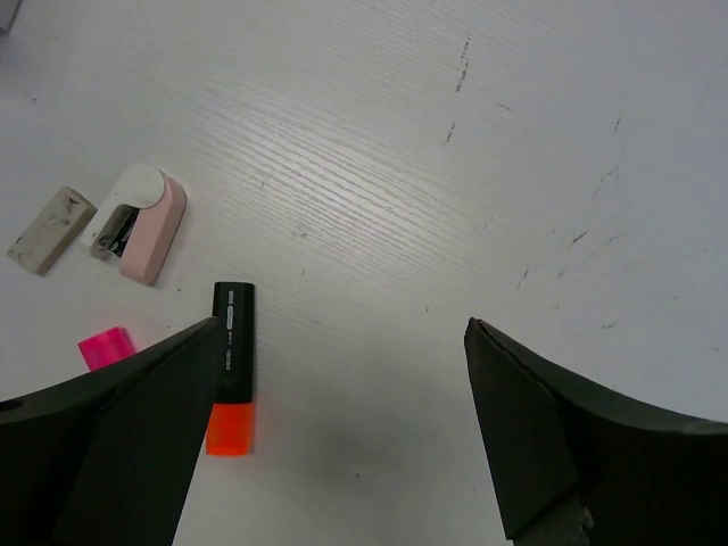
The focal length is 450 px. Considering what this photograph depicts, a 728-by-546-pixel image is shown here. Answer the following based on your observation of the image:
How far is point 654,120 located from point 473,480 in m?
0.262

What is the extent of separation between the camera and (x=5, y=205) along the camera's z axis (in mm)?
276

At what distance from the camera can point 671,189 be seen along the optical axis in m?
0.288

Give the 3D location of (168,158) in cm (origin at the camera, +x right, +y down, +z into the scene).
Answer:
(-12.3, -7.6, 27.9)

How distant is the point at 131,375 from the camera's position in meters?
0.094

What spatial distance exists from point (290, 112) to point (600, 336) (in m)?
0.245

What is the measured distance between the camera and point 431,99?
0.283 meters

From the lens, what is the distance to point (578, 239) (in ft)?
0.938

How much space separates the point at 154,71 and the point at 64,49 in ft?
0.188

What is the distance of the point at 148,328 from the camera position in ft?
0.914

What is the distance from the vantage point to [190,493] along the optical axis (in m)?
0.280

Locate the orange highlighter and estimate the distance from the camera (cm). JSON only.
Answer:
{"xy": [233, 364], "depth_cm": 26.6}

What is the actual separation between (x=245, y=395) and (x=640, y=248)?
10.55 inches

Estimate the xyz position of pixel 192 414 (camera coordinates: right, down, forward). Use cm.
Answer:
(-4.7, 3.7, 12.1)

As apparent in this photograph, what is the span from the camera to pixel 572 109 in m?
0.286
